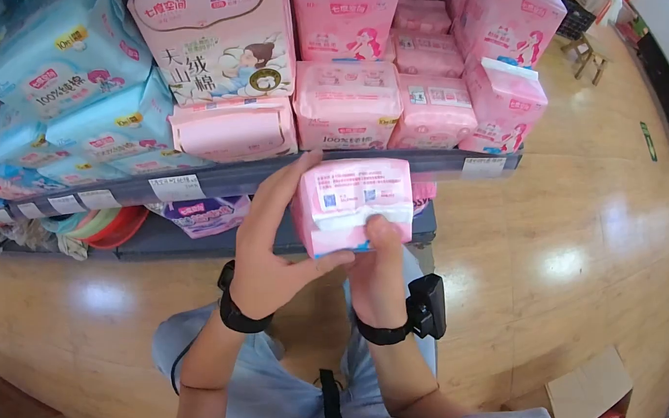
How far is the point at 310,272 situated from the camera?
222mm

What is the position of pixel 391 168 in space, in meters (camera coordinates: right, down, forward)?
(0.043, -0.030, 0.220)

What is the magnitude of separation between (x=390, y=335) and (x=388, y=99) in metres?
0.22

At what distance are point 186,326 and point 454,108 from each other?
0.47m

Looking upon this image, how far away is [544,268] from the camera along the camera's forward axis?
86.5 centimetres

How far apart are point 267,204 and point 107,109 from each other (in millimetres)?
146

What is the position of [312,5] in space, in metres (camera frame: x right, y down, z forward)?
(-0.014, -0.160, 0.195)

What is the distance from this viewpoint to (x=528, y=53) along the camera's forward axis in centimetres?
23.3

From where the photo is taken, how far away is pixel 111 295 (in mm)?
781

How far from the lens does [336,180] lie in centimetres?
21.0

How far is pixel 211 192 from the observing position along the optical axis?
13.75 inches

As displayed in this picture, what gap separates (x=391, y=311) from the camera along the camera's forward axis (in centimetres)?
25.4

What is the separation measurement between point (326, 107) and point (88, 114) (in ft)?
0.68

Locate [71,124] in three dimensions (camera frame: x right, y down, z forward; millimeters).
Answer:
(-209, -70, 163)

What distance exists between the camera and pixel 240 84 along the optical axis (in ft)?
0.64

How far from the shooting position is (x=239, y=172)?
32.0cm

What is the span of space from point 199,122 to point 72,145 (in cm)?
12.6

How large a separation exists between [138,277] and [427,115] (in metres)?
0.96
